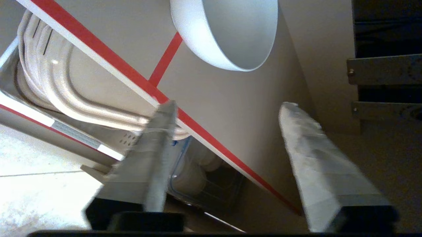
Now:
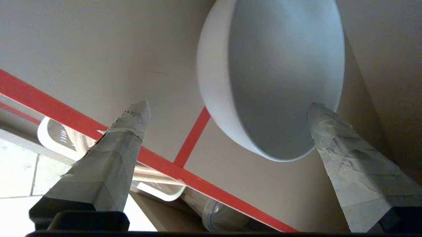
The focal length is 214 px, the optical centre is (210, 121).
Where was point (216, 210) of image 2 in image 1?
[176, 174]
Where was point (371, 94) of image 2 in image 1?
[301, 64]
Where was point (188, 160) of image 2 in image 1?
[160, 81]
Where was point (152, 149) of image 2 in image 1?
[132, 64]
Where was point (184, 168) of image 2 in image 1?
[157, 87]
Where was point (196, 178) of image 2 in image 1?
[167, 99]
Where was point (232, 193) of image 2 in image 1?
[196, 120]
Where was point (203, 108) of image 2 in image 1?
[172, 39]
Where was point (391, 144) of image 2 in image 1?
[317, 110]
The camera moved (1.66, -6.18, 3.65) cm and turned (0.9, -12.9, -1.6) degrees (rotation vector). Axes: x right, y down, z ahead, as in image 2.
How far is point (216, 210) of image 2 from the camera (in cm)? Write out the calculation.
In image 1: (176, 174)
Lens distortion: small
Without the rotation = (176, 174) rotated by (-0.9, 12.9, 1.6) degrees = (223, 177)
Disparity in y = 177 - 210 = -33 px
Pixels from centre = 177 - 121 = 56 px
Depth = (focal length * move down - pixels from centre * move ahead) / disparity = (214 * (-6.18) - 56 * 3.65) / (-33) = (-1322.52 - 204.4) / (-33) = -1526.92 / (-33) = 46.3 cm
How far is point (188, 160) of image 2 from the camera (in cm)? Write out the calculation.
In image 1: (160, 81)
Lens distortion: small
Without the rotation = (160, 81) rotated by (-0.9, 12.9, 1.6) degrees = (210, 85)
Disparity in y = 85 - 160 = -75 px
Pixels from centre = 85 - 121 = -36 px
Depth = (focal length * move down - pixels from centre * move ahead) / disparity = (214 * (-6.18) - (-36) * 3.65) / (-75) = (-1322.52 - (-131.4)) / (-75) = -1191.12 / (-75) = 15.9 cm
